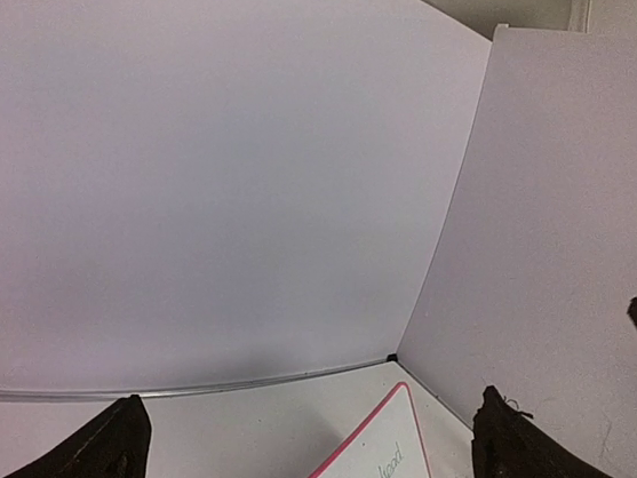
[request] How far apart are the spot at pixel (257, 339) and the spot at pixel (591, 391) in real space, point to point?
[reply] About 742 mm, straight-line.
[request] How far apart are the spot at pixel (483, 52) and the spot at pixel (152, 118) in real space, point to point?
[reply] About 785 mm, straight-line.
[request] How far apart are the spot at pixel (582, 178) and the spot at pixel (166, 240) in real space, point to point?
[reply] About 834 mm, straight-line.
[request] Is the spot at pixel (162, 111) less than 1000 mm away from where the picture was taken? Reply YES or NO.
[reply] YES.
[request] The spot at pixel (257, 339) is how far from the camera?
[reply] That's 849 mm.
